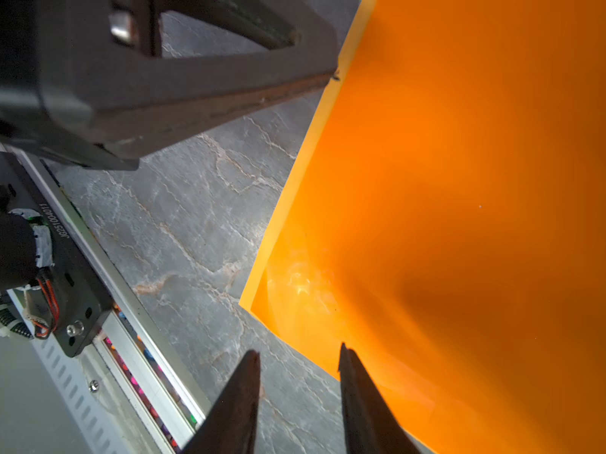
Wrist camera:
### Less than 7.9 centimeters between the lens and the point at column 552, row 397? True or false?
false

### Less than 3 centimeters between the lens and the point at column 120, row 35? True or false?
false

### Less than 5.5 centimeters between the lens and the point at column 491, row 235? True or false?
false

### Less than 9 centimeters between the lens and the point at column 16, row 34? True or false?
true

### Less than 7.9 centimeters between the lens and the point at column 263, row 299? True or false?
false

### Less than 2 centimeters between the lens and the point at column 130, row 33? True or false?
false

